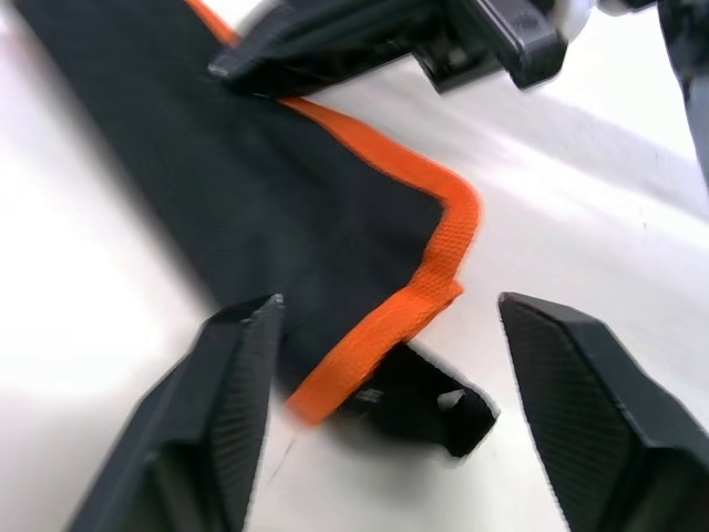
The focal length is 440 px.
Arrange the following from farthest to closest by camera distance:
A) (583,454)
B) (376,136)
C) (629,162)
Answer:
1. (629,162)
2. (376,136)
3. (583,454)

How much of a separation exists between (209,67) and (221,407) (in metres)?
0.128

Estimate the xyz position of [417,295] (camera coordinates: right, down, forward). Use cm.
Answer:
(1.6, 0.8, 11.2)

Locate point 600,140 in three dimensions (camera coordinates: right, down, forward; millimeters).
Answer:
(150, -76, 260)

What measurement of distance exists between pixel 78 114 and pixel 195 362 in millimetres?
110

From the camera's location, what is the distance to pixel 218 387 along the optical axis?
6.2 centimetres

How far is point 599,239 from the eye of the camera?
0.198 m

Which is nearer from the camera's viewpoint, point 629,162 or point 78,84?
point 78,84

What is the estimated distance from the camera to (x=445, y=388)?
0.344ft

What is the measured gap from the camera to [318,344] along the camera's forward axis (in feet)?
0.347

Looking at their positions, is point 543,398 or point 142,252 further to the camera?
point 142,252

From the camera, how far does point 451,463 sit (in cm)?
11.1

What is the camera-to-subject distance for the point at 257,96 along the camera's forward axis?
15.5 centimetres

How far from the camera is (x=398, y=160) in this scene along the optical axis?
0.143 m

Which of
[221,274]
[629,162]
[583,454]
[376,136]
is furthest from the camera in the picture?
[629,162]

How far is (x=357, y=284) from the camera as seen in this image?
0.116 metres

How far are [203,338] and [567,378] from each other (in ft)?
0.197

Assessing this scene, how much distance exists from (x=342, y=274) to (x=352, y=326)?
0.018 m

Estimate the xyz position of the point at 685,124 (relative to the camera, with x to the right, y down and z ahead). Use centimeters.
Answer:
(24.2, -10.2, 31.1)

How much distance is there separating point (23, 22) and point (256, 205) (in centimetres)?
11.5

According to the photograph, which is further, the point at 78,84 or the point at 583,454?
the point at 78,84

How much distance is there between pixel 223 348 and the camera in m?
0.069

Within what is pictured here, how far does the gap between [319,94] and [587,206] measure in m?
0.139
